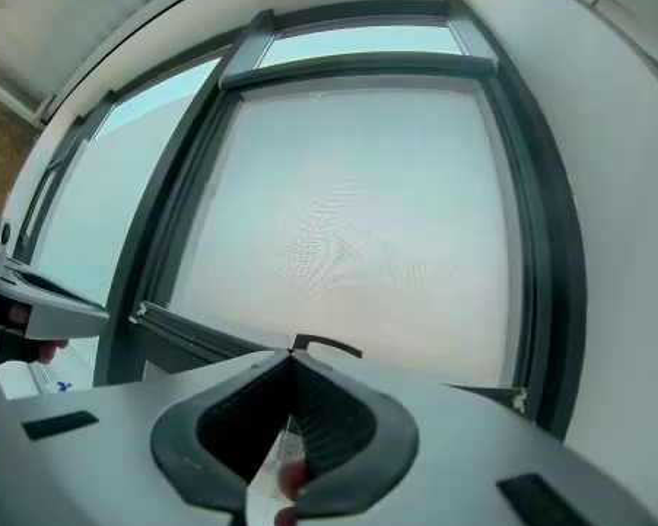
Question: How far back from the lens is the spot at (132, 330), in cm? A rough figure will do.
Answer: 41 centimeters

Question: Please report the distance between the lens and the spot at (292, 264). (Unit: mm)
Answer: 459 millimeters

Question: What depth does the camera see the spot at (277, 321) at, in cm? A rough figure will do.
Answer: 43 centimeters

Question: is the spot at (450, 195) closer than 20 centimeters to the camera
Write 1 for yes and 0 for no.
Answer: 0

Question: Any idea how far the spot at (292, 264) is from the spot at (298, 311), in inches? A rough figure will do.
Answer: 4 inches

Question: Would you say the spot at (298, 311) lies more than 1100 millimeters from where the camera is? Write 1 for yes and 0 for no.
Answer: 0

